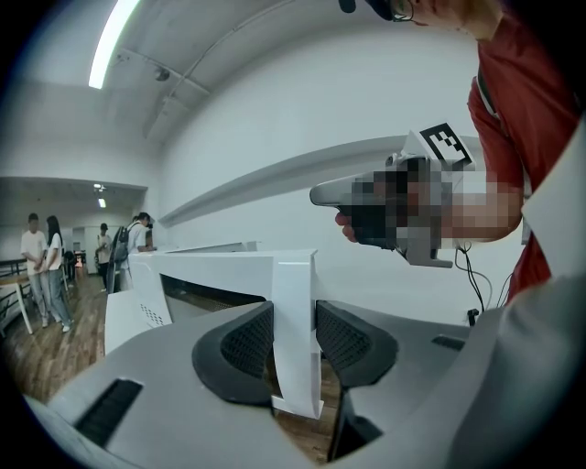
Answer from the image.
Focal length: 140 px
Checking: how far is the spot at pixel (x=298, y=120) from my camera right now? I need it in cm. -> About 74.1cm.
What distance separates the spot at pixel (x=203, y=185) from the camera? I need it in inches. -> It's 45.1in away.
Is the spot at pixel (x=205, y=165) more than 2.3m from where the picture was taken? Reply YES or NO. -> NO
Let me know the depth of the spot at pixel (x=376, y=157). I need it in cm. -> Approximately 71.2cm.
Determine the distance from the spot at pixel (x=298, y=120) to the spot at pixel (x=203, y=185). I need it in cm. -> That's roughly 100.9cm.
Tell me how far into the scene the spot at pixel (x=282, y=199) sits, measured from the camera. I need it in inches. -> Looks like 38.9in.
